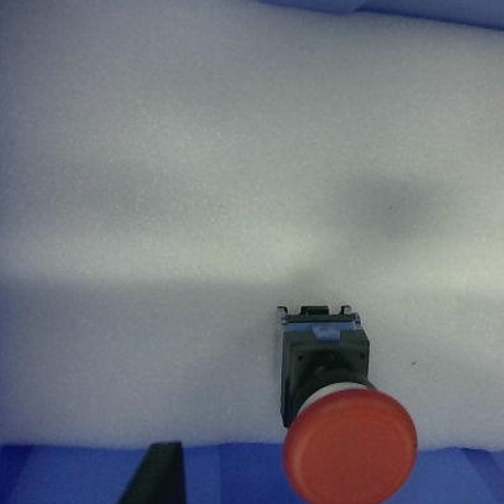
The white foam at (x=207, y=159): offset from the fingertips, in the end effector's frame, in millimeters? Left: 53 millimeters, up: 78 millimeters, forward: 69 millimeters
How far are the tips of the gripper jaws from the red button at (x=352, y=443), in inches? ~0.3 inches
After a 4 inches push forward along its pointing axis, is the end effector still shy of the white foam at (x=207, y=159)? No
